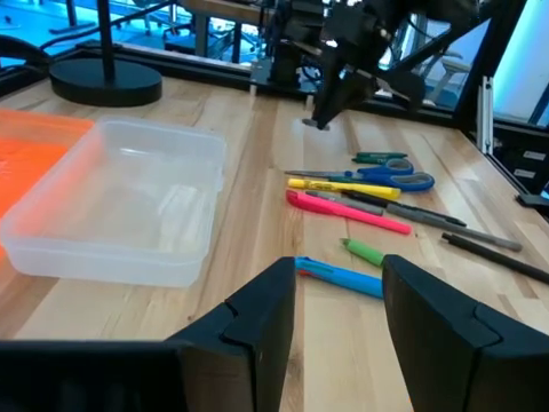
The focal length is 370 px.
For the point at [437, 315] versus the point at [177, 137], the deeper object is the point at [177, 137].
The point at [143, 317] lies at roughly 25.9 cm from the camera.
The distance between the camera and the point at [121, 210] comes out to 35.2 cm.
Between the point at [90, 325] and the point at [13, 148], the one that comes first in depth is the point at [90, 325].
